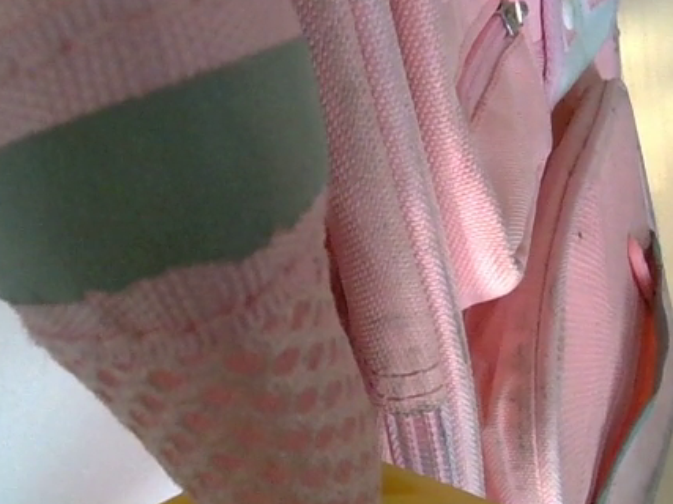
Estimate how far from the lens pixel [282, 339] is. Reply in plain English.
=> Around 5.5 centimetres.
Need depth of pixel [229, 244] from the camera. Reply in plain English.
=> Somewhere near 5.3 centimetres.
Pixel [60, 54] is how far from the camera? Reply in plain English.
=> It's roughly 4.7 centimetres from the lens.
